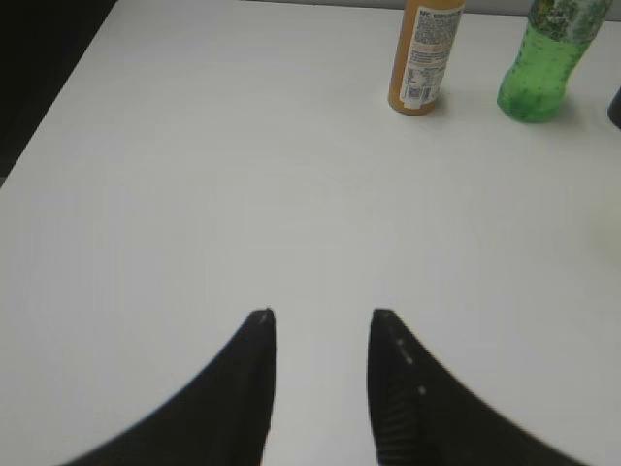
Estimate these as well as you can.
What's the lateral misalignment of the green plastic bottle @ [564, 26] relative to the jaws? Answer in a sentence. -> The lateral offset of the green plastic bottle @ [564, 26] from the gripper fingertips is 21.0 cm to the right.
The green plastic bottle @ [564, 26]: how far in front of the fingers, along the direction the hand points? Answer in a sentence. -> Looking down the gripper's axis, the fingertips are behind the green plastic bottle @ [564, 26] by 34.1 cm.
